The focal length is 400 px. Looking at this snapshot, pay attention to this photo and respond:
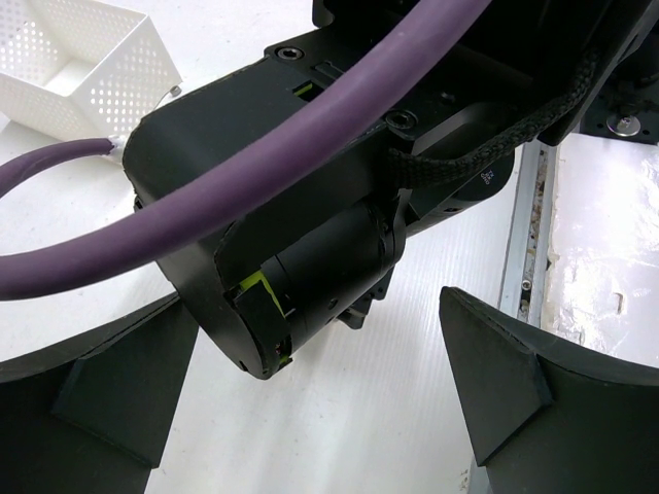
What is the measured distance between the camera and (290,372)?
1.064ft

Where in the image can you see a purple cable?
(206, 197)

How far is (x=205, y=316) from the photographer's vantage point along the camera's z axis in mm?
109

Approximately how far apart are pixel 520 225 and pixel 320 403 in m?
0.24

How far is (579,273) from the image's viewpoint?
1.102ft

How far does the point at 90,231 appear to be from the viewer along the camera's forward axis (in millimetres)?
403

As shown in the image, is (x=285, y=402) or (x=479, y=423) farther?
(x=285, y=402)

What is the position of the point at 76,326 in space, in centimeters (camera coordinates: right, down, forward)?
(-23.0, 6.7, 35.9)

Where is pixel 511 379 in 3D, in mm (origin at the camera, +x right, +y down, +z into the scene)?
(40, 28, 90)

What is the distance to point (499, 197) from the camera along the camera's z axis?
0.38 m

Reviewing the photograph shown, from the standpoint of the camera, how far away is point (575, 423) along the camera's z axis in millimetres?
66

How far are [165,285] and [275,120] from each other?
0.32m

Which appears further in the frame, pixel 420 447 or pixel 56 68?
pixel 56 68

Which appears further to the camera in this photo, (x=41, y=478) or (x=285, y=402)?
(x=285, y=402)

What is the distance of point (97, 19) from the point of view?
431 millimetres

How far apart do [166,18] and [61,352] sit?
23.82 inches

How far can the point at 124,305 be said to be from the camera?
1.195 ft
